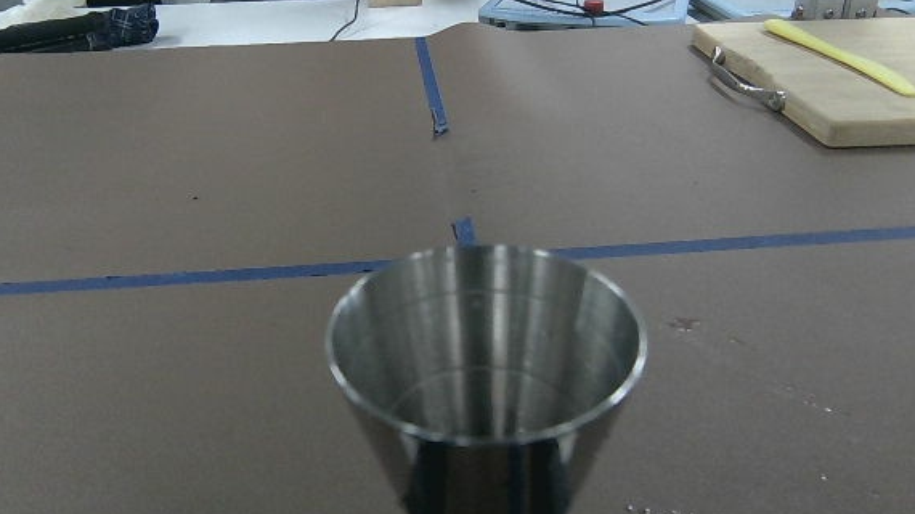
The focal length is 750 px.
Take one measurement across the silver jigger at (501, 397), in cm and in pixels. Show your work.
True span ≈ 4.6 cm
Opposite edges: (380, 461), (640, 324)
Span in the image = √((640 - 380)² + (461 - 324)²) = 294 px
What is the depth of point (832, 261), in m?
0.342
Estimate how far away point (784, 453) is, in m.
0.241
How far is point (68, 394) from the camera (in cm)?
27.7
